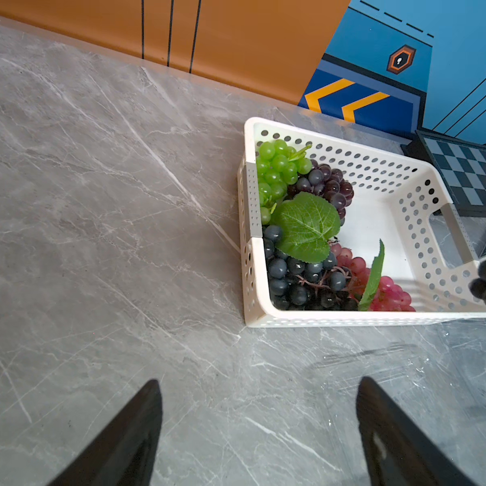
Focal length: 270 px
As seen in the photo, from the gripper the green leaf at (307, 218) is off to the right.
Carrying the green leaf to the white basket at (398, 184) means a horizontal move to the right in the frame.
In terms of distance from the viewer, the green leaf is, compared with the white basket at (398, 184), closer.
